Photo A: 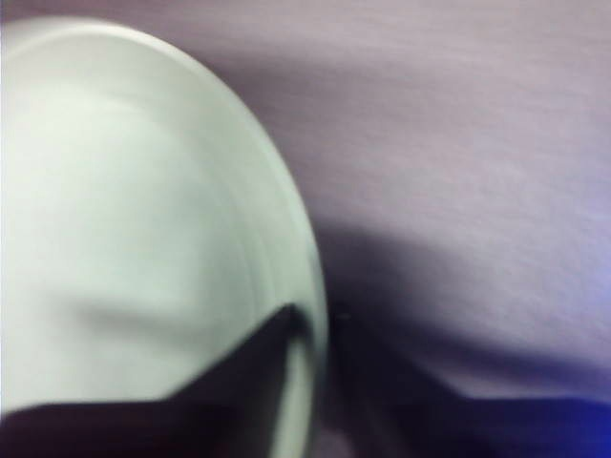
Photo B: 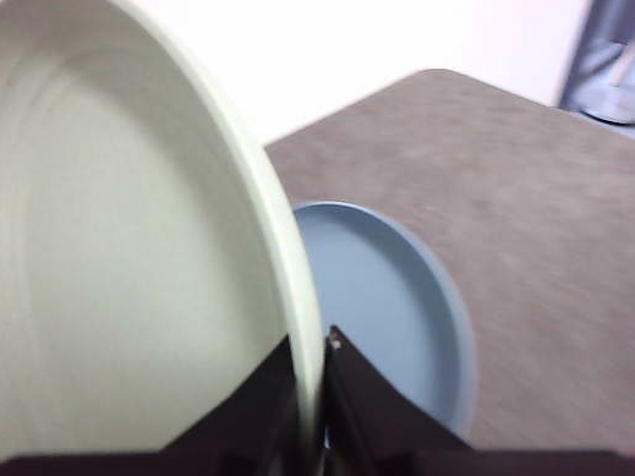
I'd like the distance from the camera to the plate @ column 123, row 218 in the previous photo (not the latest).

15.0 centimetres

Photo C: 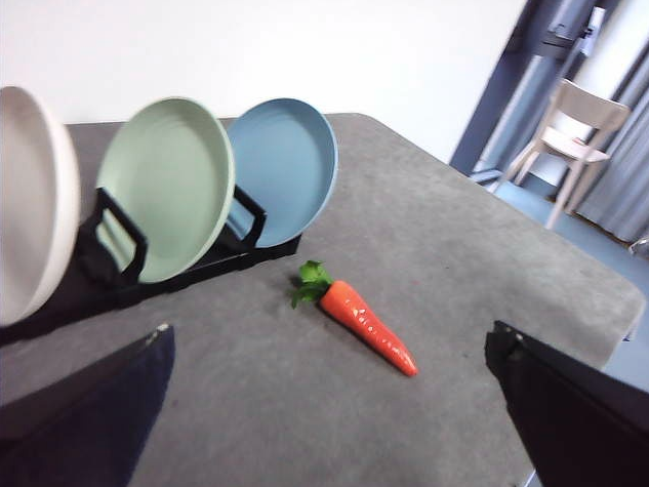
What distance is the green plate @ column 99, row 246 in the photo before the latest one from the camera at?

18.9 centimetres

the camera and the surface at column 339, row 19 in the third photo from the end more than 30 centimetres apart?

no

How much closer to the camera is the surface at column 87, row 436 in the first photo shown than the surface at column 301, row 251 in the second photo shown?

5.9 centimetres

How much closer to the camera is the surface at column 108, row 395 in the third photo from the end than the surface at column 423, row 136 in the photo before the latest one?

62.2 centimetres

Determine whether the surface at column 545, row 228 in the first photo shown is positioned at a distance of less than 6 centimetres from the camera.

no

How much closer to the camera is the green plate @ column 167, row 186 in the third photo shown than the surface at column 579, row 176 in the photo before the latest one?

17.1 centimetres

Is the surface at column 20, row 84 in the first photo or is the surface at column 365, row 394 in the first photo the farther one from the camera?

the surface at column 20, row 84 in the first photo

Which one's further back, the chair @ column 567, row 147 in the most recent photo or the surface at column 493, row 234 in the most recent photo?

the chair @ column 567, row 147 in the most recent photo

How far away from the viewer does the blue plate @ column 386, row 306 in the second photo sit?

36.3 centimetres

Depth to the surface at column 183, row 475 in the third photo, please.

36.9 centimetres

